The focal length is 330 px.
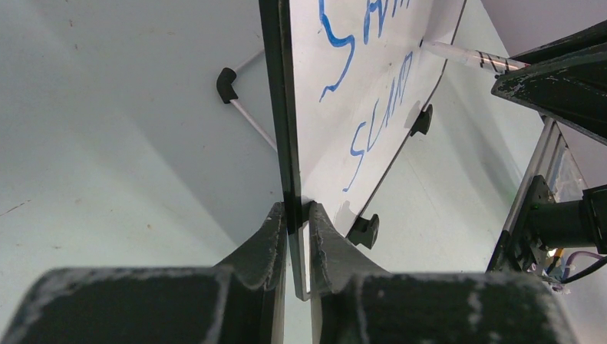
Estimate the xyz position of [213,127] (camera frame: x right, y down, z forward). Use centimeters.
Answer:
(-6.3, -3.1, 23.1)

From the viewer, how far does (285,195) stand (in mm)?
134

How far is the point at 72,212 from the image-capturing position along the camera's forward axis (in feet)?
0.57

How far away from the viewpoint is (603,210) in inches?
15.67

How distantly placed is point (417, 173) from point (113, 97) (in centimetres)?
29.2

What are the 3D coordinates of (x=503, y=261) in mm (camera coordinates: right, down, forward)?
(252, 113, 413)

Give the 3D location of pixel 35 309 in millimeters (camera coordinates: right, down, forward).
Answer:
(-26, 14, 32)

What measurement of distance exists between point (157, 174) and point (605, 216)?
497 mm

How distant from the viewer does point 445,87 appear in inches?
17.38

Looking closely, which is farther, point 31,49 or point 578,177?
point 578,177

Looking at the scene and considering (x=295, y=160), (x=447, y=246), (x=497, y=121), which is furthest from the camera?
(x=497, y=121)

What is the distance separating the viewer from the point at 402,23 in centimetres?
16.8

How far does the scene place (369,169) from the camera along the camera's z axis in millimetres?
237

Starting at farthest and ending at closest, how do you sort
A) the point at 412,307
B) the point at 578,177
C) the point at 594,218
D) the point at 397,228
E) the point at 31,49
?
1. the point at 578,177
2. the point at 594,218
3. the point at 397,228
4. the point at 31,49
5. the point at 412,307

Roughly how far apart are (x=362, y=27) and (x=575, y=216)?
1.525 ft

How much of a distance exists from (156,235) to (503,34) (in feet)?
2.34

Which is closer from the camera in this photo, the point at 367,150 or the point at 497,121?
the point at 367,150

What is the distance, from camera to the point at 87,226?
6.91 inches

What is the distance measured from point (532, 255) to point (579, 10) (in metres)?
0.43

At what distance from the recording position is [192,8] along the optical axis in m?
0.24

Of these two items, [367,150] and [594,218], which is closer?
[367,150]

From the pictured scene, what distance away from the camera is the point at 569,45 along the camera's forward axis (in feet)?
0.62

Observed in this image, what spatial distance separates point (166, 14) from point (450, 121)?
1.156 ft
